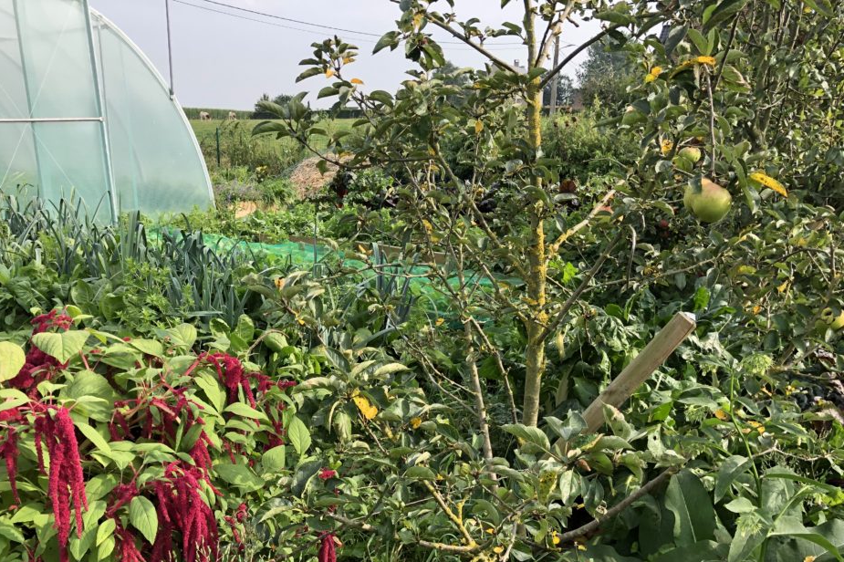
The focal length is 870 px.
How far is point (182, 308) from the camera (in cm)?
302.4
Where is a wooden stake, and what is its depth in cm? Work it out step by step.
Pixel: (640, 368)
Edges: (586, 431), (693, 314)
Span in pixels = sqrt((693 - 586)^2 + (431 - 314)^2) = 159 px
Physical span ≈ 37.4 cm
Distance from the camera = focal length * physical span / span in pixels = 870 * 37.4 / 159 = 204.6 cm
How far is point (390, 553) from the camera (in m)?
2.328
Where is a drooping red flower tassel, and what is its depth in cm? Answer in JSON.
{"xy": [64, 485], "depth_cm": 169.1}
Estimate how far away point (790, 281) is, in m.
2.456
